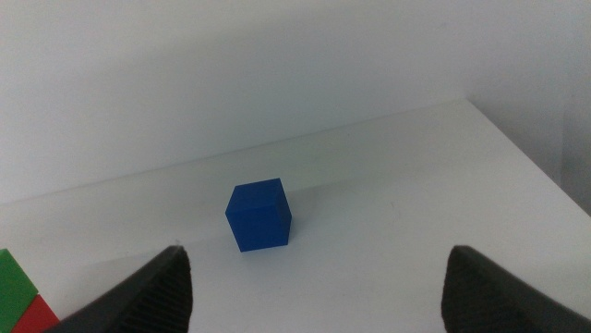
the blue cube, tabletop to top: 6cm.
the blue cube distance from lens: 40cm.
